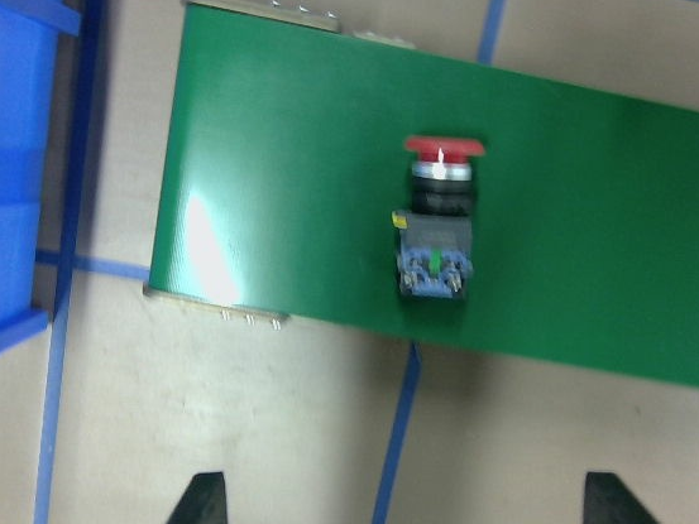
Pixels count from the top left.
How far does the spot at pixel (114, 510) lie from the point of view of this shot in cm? 42.2
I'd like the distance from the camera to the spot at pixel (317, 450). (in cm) 41.1
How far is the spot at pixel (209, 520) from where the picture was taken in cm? 13.0
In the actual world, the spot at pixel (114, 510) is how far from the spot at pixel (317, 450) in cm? 15.5
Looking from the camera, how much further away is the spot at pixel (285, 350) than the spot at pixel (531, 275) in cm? 8.0
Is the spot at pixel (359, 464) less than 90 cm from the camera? Yes.
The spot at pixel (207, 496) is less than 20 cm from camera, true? Yes.
